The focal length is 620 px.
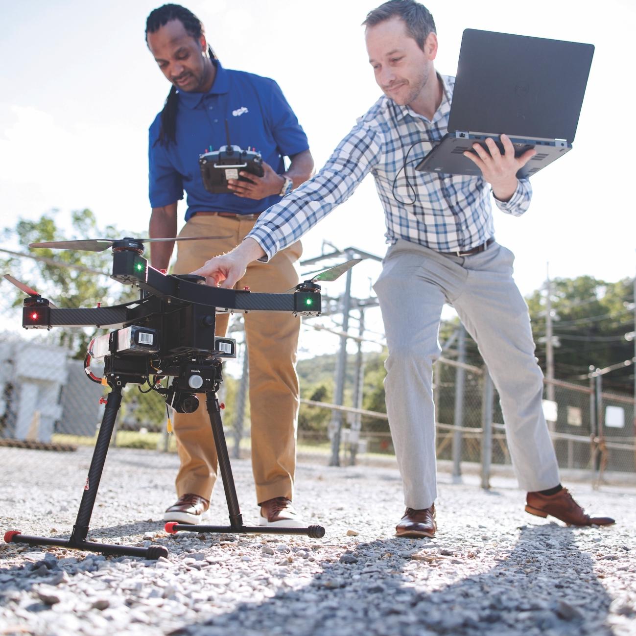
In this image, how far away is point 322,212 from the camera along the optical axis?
229 centimetres

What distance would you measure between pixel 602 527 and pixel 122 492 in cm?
279

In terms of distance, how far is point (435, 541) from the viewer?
7.06 feet

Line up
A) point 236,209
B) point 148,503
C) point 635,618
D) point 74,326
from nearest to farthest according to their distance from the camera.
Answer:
point 635,618 → point 74,326 → point 236,209 → point 148,503

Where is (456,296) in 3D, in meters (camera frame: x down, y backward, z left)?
(-0.09, -2.66, -0.59)

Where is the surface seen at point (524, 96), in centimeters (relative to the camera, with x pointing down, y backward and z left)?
(-81, -227, -75)

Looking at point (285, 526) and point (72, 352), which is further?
point (72, 352)

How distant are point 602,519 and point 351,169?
1872 mm

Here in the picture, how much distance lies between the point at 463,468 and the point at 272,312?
13559 mm

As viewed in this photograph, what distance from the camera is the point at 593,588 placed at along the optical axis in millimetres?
1458

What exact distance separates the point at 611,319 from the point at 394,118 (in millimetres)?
37801

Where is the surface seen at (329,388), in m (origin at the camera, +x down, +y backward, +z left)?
(0.92, -8.11, -0.15)

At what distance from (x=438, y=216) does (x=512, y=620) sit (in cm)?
178

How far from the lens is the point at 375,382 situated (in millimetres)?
11976

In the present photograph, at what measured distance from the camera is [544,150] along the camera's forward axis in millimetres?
2346

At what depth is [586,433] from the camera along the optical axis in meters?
22.4

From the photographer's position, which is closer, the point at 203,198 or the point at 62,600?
the point at 62,600

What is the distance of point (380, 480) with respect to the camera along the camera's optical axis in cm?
682

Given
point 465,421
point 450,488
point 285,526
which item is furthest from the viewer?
point 465,421

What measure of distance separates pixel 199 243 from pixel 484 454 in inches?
195

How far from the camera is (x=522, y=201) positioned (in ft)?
8.62

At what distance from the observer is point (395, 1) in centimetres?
247
